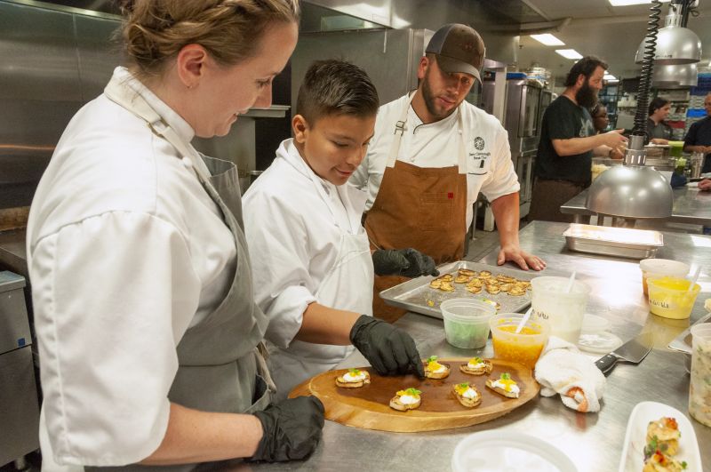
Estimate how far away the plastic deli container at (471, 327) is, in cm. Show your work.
Endpoints: (440, 312), (496, 312)
Real size ≈ 15.2 cm
Size in pixels = 496 - 440 = 56 px
Focal length ≈ 510 px
Distance = focal length × real size / size in pixels = 510 × 15.2 / 56 = 138.4 cm
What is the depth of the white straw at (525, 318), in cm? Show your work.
Endpoints: (532, 307), (516, 333)
Real size ≈ 7.6 cm
Size in pixels = √((532 - 516)² + (333 - 307)²) = 31 px
Distance = focal length × real size / size in pixels = 510 × 7.6 / 31 = 125.0 cm
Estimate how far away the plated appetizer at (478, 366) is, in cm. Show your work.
Endpoints: (460, 366), (492, 369)
Real size ≈ 7.5 cm
Size in pixels = √((492 - 460)² + (369 - 366)²) = 32 px
Distance = focal length × real size / size in pixels = 510 × 7.5 / 32 = 119.5 cm
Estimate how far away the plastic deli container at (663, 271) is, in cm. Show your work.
Endpoints: (642, 288), (689, 266)
Real size ≈ 18.4 cm
Size in pixels = √((689 - 642)² + (288 - 266)²) = 52 px
Distance = focal length × real size / size in pixels = 510 × 18.4 / 52 = 180.5 cm
